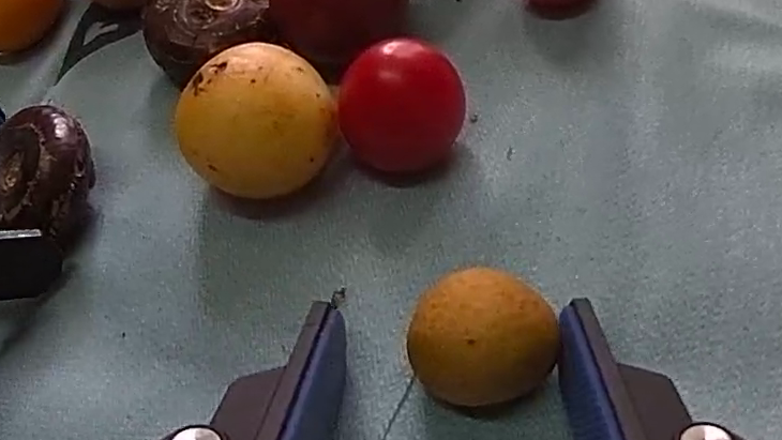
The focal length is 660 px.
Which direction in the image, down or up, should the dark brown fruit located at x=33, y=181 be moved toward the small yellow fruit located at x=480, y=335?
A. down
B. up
A.
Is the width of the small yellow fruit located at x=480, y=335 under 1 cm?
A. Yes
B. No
B.
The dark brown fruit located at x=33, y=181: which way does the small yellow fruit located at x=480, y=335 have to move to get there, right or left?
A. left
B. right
A.
